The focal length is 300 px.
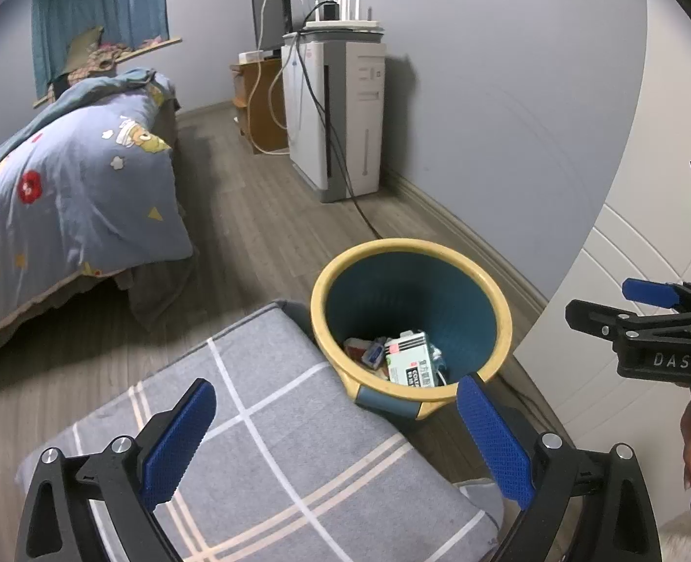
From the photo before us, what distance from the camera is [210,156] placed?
1.460 metres

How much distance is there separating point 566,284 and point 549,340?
128mm

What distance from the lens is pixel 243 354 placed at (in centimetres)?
34.8

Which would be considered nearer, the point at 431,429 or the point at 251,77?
the point at 431,429

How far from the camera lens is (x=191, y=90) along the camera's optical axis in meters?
2.222

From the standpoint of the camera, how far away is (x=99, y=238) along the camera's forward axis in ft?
1.493

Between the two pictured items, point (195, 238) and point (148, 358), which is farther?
point (195, 238)

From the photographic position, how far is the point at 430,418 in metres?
0.513

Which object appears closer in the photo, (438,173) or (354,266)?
(354,266)

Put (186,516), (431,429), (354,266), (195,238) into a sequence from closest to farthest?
(186,516), (354,266), (431,429), (195,238)

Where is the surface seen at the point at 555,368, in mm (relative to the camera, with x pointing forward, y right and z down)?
(479, 426, 170)

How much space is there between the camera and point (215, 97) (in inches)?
94.38

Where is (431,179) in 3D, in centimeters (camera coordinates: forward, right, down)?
(89.8, 27.6, -32.7)

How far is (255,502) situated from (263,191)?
108.4 centimetres

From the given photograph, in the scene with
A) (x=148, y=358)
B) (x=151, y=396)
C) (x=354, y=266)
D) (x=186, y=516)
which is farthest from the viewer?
(x=148, y=358)

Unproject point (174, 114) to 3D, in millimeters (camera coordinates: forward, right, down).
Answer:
(1541, -1126, -1130)

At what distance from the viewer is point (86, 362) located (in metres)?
0.553

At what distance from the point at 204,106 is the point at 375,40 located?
2477 mm

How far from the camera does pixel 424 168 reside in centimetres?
91.1

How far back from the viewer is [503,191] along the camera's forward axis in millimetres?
658

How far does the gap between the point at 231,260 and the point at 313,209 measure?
339mm

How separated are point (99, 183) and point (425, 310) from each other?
67.8cm

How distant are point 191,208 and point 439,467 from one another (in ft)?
3.803
